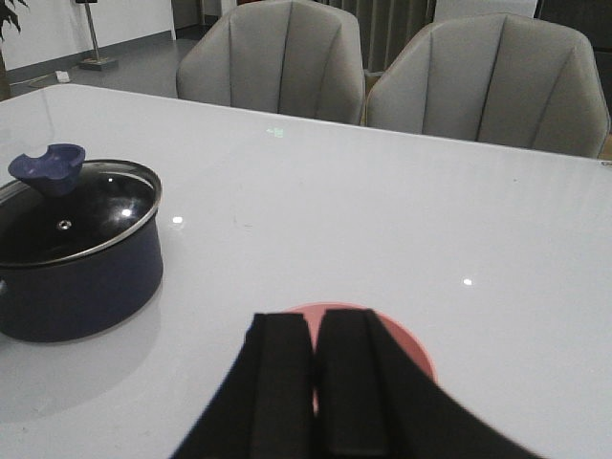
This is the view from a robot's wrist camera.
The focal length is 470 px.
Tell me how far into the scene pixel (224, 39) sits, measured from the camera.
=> 119.6 cm
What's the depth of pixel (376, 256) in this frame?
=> 53.3 cm
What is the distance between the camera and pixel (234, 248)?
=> 54.1 cm
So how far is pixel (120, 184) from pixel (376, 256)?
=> 28.4 cm
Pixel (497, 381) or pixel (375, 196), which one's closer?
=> pixel (497, 381)
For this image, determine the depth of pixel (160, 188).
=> 47.0 cm
